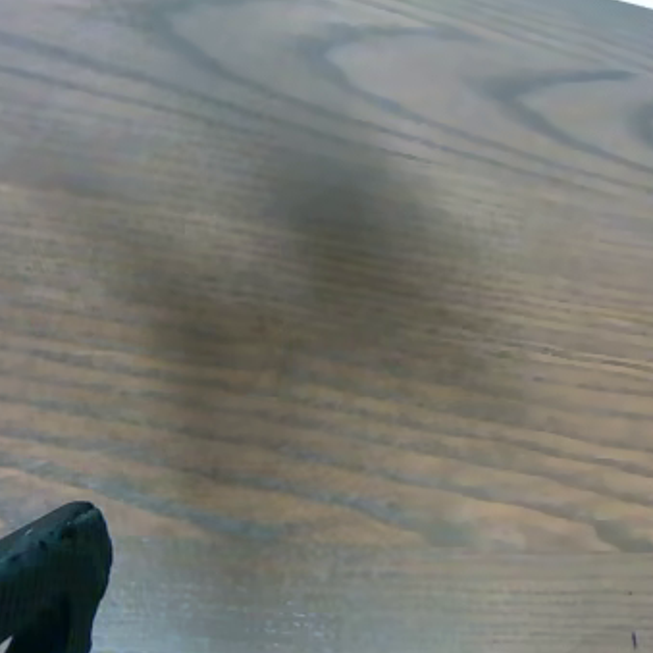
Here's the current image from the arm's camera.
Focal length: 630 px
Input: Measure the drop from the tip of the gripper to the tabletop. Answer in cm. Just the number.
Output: 17.1
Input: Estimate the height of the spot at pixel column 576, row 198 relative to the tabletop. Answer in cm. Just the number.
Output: 0.0
